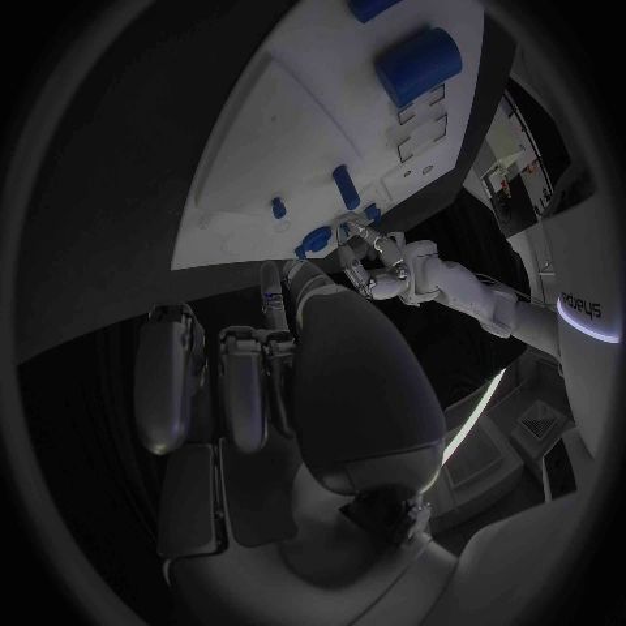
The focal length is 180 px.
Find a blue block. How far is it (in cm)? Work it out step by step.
Location: (346, 188)
Edges: (338, 168), (355, 207)
Size in pixels = sqrt((355 - 338)^2 + (207 - 168)^2) = 43 px
Real size ≈ 3.9 cm
Depth = focal length * real size / size in pixels = 180 * 3.9 / 43 = 16.3 cm
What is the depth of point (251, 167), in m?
0.113
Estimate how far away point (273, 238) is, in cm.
25.8
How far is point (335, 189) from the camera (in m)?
0.195
